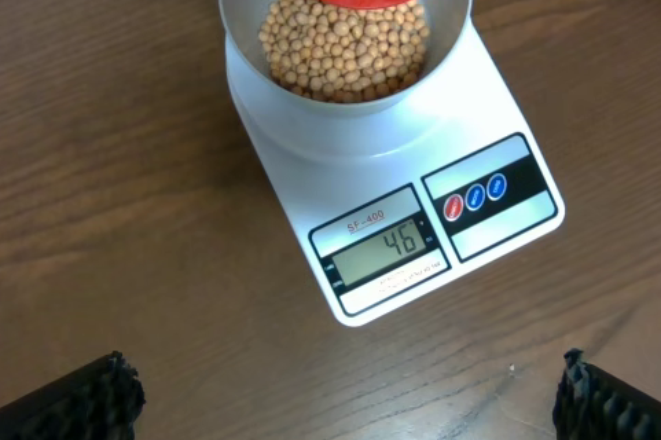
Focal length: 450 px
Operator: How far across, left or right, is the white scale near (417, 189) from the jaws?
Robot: 3.8 cm to the right.
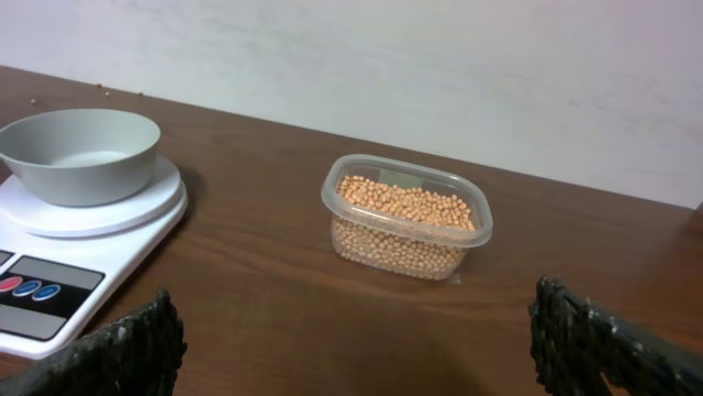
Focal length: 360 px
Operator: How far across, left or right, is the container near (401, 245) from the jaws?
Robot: 4.6 cm to the right.
